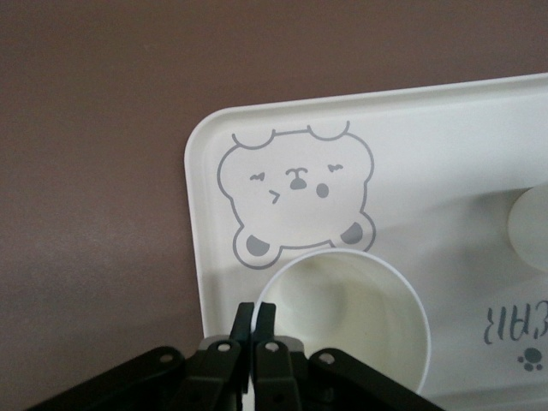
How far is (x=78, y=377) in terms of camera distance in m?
0.213

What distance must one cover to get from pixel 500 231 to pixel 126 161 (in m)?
0.254

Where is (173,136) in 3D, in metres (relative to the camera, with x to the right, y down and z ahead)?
(-0.069, -0.049, 0.221)

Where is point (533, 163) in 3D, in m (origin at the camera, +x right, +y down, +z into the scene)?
(0.174, -0.031, 0.222)

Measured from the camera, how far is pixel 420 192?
22.0cm

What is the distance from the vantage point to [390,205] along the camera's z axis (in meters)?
0.219

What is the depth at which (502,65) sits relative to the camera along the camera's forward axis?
22.6cm

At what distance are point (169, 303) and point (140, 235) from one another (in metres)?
0.049

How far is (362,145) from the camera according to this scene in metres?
0.221

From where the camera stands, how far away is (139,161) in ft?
0.723

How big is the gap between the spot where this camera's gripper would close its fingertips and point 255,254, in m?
0.062

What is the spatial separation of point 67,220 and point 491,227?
0.283 metres

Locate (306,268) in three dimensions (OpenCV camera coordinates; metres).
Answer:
(0.019, 0.038, 0.212)

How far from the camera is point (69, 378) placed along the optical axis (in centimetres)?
21.3

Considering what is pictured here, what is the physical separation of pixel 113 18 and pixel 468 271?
0.294 meters

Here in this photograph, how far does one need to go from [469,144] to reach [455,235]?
62 mm

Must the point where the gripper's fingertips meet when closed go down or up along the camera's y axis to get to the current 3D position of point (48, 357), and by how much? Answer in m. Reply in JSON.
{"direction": "down", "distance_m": 0.034}

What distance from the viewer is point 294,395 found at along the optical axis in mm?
87

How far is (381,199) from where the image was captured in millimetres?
219

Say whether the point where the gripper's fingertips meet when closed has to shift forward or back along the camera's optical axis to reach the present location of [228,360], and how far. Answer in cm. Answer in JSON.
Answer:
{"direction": "back", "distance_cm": 5.3}

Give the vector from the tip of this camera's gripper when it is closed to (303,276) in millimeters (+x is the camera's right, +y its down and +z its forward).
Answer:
(27, -20, 48)

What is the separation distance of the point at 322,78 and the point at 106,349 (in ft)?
0.753
